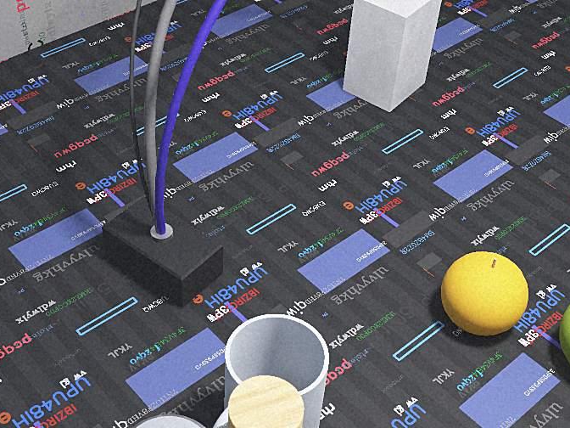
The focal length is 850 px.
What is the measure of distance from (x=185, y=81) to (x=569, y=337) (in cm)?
37.7

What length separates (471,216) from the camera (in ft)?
2.872

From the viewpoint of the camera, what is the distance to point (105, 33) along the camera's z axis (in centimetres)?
108.4

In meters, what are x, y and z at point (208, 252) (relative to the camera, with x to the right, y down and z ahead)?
(-0.069, 0.035, 0.763)

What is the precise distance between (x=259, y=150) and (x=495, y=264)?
1.011ft

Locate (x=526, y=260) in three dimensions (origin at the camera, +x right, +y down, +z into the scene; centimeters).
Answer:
(23.4, 4.5, 83.6)

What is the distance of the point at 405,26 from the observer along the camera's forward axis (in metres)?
0.913

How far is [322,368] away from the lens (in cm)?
62.3

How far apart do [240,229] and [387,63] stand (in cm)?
26.6

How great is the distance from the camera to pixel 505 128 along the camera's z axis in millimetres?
984

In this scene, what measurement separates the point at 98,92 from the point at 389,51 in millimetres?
340

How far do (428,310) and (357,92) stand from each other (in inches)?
12.77

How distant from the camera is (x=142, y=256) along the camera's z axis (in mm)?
763

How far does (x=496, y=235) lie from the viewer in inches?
33.78

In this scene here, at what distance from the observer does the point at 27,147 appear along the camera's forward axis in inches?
36.05

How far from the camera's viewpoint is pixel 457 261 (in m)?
0.754

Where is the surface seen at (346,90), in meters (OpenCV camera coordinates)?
(0.073, -0.147, 1.016)

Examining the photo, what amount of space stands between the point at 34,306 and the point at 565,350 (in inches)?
18.24
